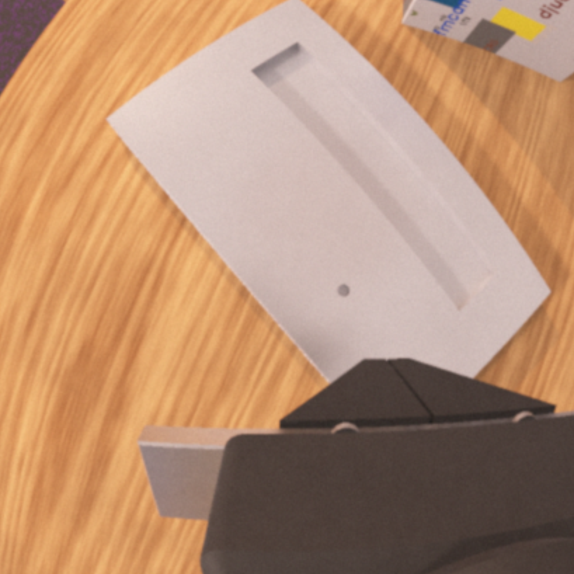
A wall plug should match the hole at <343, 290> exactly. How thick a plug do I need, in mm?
6
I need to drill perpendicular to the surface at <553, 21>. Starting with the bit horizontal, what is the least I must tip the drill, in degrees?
0
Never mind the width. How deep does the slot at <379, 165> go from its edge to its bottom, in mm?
7
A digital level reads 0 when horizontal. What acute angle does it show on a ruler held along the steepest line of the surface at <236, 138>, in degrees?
0
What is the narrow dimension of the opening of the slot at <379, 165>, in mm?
31
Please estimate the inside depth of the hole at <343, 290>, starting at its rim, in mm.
5
